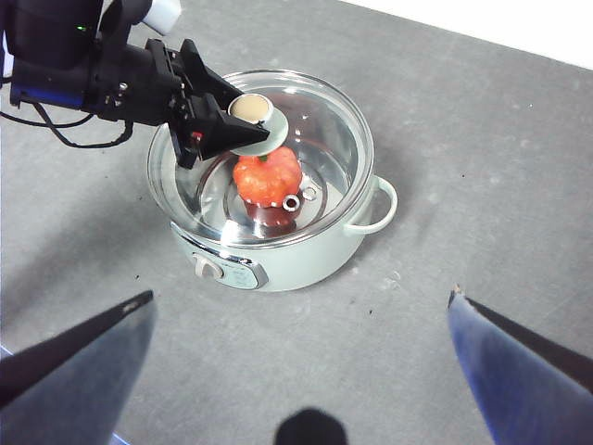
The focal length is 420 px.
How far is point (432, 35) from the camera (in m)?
0.74
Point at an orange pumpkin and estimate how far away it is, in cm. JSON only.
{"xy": [266, 178], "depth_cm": 48.2}
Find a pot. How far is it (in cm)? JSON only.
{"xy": [242, 246], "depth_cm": 40.4}
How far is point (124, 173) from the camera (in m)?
0.63
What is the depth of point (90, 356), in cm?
9.3
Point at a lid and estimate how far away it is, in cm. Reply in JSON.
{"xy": [330, 141], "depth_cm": 53.8}
